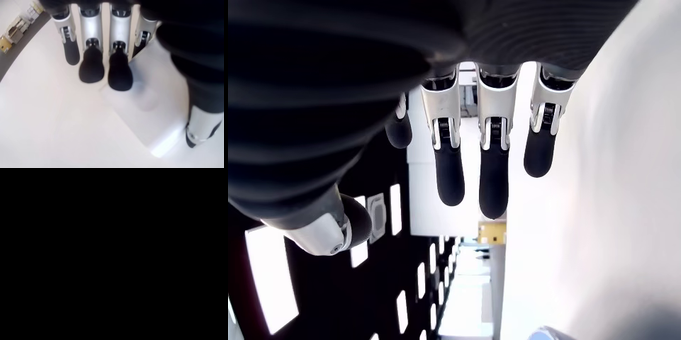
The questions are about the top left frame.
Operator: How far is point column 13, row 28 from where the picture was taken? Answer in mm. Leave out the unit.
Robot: 3753
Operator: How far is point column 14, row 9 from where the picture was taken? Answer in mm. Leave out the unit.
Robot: 3415
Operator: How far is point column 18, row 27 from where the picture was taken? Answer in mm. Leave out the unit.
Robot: 3863
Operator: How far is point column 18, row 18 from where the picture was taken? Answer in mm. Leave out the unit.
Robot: 3719
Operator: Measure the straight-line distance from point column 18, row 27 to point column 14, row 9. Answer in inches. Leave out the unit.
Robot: 28.8
